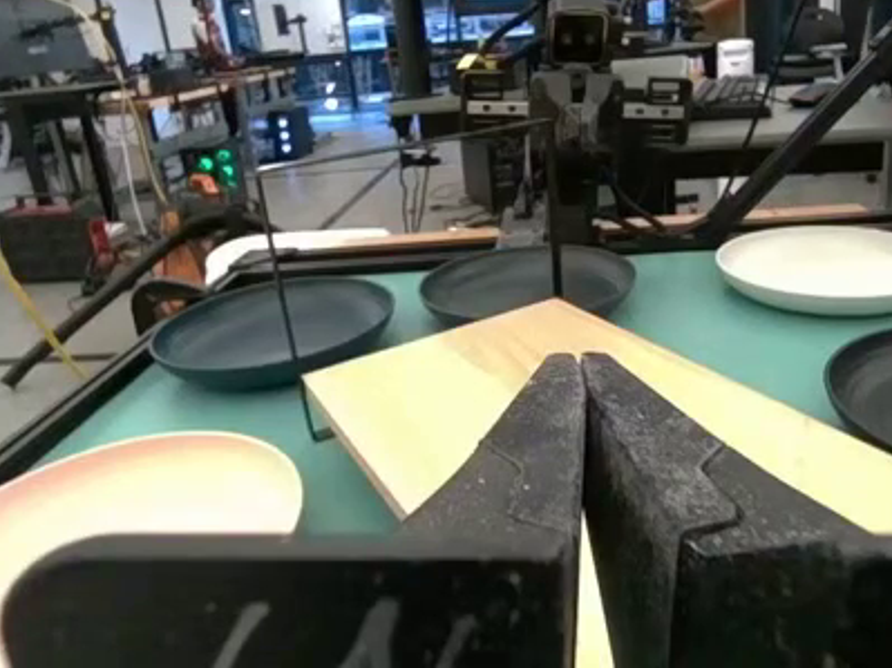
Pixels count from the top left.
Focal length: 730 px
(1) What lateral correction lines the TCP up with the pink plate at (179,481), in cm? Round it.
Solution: Around 20 centimetres to the left.
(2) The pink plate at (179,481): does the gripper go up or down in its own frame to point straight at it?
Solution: It's down.
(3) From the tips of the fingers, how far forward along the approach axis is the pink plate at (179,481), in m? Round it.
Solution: 0.25 metres ahead.
